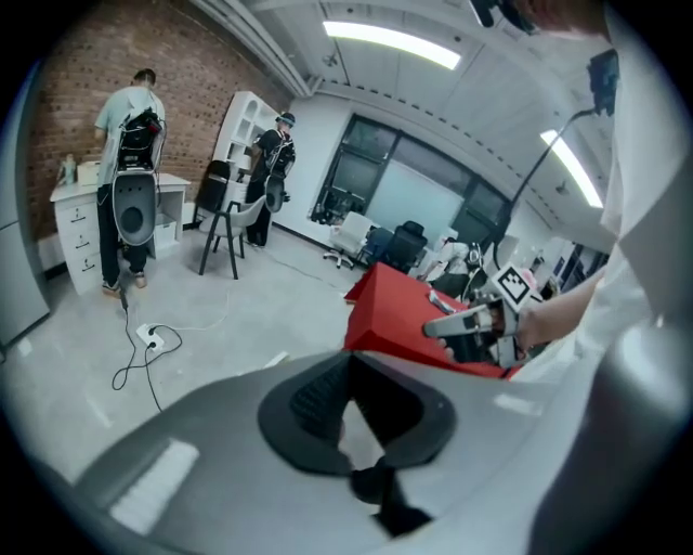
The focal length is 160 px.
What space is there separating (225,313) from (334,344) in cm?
88.0

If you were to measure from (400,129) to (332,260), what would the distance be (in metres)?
2.70

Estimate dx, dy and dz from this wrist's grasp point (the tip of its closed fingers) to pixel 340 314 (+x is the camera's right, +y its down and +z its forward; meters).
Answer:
(-0.081, 0.389, 1.509)

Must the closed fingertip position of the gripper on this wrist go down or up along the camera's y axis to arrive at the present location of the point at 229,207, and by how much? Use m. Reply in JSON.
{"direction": "up", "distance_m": 0.707}

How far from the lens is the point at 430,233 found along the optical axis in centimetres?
294.5

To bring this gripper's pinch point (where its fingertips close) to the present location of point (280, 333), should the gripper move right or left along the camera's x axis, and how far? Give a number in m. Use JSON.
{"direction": "left", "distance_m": 0.513}

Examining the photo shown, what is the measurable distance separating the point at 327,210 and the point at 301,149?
1.25 meters

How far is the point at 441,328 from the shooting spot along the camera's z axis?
233 millimetres

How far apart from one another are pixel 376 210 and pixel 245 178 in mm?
2250

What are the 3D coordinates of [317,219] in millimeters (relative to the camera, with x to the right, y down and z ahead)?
(-571, -991, 3011)

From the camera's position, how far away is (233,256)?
128.0cm

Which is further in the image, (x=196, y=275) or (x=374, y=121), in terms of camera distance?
(x=374, y=121)

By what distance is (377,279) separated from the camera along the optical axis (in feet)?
2.27

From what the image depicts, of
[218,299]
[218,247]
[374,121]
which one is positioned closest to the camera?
[218,299]

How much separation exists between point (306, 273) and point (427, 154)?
117.81 inches

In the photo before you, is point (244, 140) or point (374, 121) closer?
point (244, 140)

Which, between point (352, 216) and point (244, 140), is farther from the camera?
point (352, 216)

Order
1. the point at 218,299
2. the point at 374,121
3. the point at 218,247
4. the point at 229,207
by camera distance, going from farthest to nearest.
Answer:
the point at 374,121
the point at 218,247
the point at 229,207
the point at 218,299

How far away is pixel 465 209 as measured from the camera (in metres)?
2.68

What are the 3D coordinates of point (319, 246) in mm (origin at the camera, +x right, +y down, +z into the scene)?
(-527, -471, 3052)

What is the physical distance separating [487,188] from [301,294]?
12.648ft

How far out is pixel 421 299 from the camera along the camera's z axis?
27.57 inches

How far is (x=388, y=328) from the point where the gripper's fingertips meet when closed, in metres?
0.34

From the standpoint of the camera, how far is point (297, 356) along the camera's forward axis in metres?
1.04

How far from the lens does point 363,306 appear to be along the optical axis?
25.48 inches

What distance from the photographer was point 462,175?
2472 millimetres

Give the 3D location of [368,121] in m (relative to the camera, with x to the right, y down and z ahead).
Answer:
(0.391, -2.789, 2.403)
